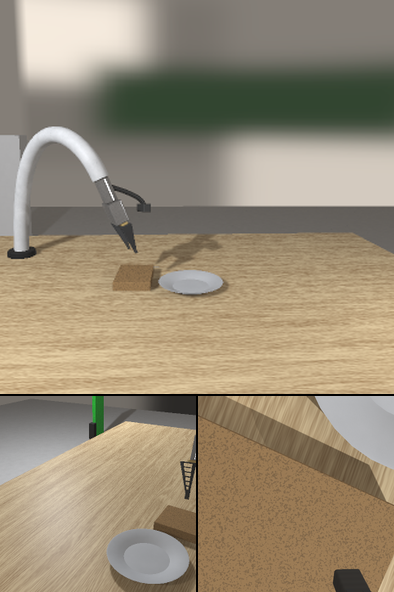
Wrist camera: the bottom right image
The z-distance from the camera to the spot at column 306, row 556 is 17.6 centimeters.
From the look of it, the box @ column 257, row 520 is 16.8 centimeters from the camera.
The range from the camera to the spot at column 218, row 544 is 16.3 centimeters.
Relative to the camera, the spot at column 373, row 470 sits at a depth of 21.1 centimeters.
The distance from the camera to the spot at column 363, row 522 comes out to 18.4 centimeters.
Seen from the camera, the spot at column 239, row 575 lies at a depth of 16.7 centimeters.
